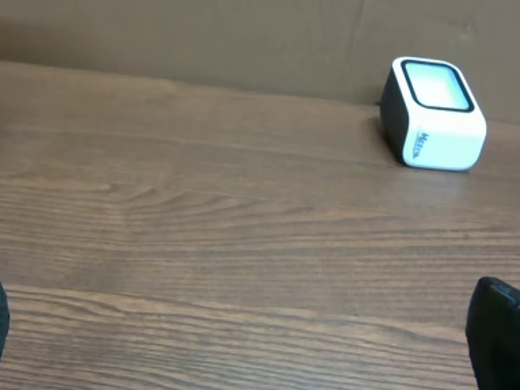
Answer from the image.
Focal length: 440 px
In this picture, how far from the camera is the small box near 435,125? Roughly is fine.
Approximately 47 centimeters.
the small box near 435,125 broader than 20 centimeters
No.
